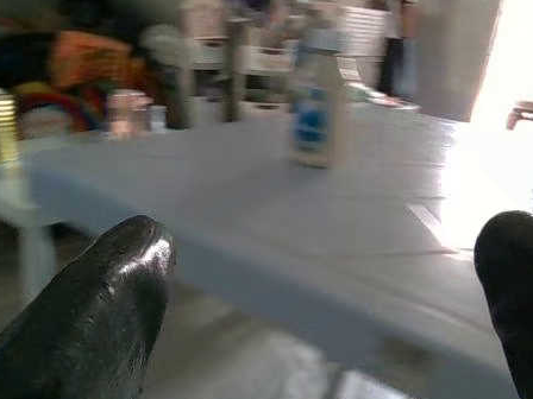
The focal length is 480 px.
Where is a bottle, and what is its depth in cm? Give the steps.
Position in the image: (319, 107)
Edge pixels: (317, 166), (322, 28)
Apparent span = sqrt((322 - 317)^2 + (166 - 28)^2) = 138 px
Physical span: about 13.8 cm
Depth = focal length * physical span / apparent span = 480 * 13.8 / 138 = 48.0 cm
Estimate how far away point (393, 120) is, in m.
0.81
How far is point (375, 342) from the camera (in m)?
0.27
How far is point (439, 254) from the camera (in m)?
0.34
